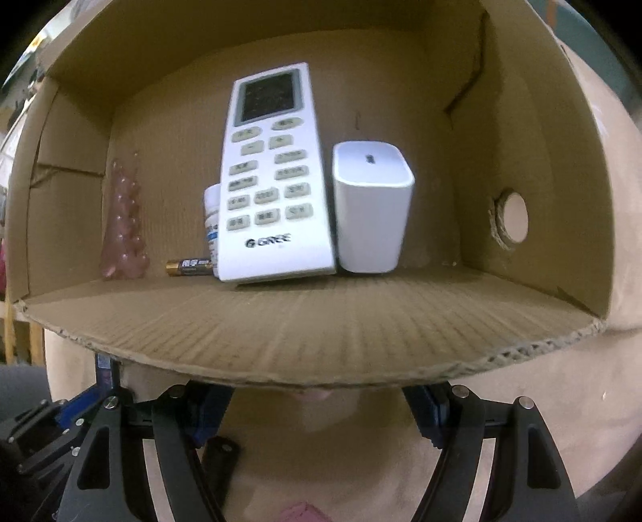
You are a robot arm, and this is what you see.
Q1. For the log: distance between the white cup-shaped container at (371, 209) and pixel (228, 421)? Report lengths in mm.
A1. About 118 mm.

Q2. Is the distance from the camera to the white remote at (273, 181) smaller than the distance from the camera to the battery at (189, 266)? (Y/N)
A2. Y

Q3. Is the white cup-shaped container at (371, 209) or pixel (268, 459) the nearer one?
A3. The white cup-shaped container at (371, 209) is in front.

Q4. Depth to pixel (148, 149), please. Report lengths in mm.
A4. Looks like 122 mm.

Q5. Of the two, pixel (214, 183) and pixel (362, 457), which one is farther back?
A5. Farther: pixel (214, 183)

